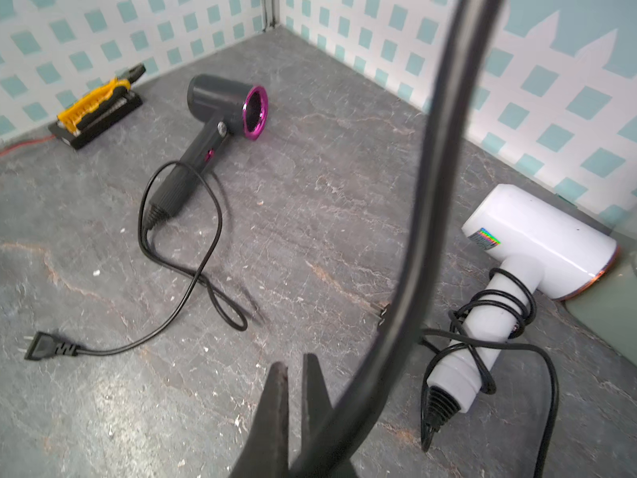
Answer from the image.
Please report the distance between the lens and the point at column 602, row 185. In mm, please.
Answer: roughly 411 mm
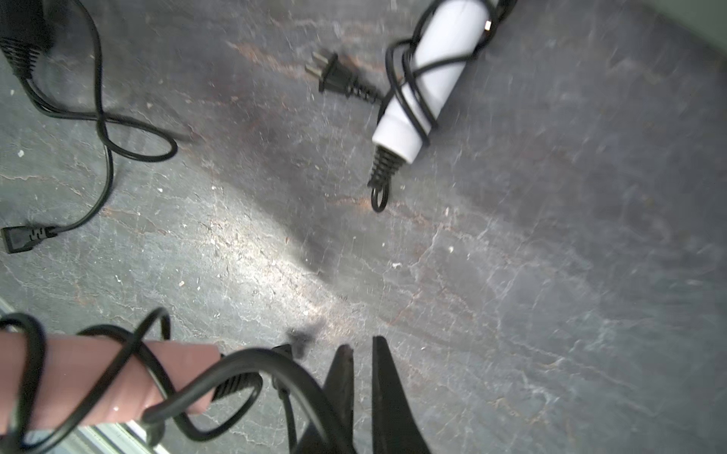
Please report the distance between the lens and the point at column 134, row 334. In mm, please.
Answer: roughly 125 mm
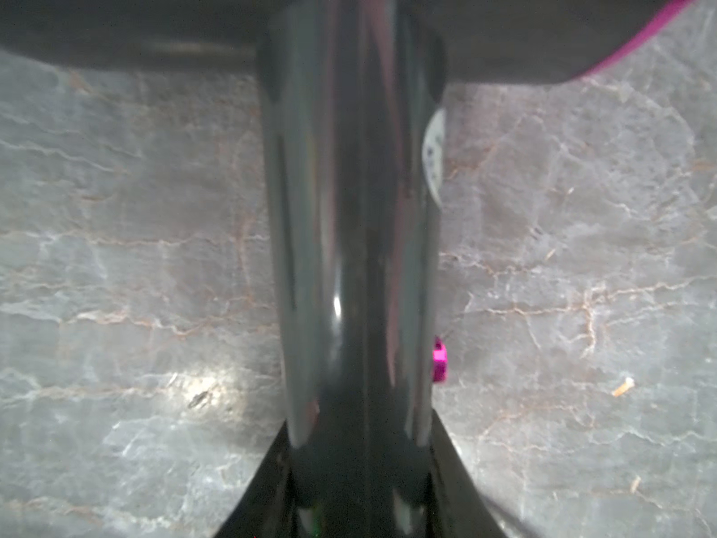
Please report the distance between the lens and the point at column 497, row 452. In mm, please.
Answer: roughly 110 mm
